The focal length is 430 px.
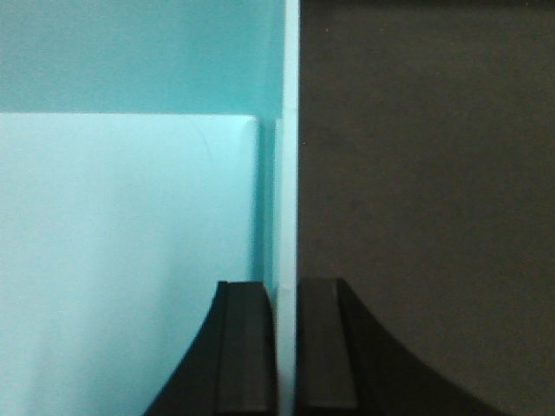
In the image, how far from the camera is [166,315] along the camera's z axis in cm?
20.6

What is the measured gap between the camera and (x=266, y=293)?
4.37 inches

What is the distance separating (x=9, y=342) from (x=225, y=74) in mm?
171

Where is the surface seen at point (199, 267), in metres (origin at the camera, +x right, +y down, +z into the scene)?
(-0.039, 0.036, 0.211)

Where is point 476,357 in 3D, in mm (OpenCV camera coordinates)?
(191, 156, 415)

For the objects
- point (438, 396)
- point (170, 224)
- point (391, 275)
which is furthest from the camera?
point (391, 275)

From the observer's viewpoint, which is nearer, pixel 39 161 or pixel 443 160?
pixel 39 161

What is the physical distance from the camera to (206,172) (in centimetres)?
22.9

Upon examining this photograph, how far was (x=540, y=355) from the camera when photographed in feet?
1.362

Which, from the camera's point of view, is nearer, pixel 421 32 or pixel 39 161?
pixel 39 161

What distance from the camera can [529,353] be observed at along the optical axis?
41.7 cm

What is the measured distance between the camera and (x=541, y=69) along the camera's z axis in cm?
68.4

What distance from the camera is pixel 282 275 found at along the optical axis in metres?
0.112

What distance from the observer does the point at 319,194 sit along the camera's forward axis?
0.518 metres

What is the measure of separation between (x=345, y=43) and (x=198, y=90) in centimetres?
51.8

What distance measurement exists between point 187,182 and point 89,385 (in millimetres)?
104

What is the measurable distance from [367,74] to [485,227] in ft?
0.986

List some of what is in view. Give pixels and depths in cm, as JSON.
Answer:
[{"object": "bin", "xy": [131, 217], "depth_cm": 21.0}]
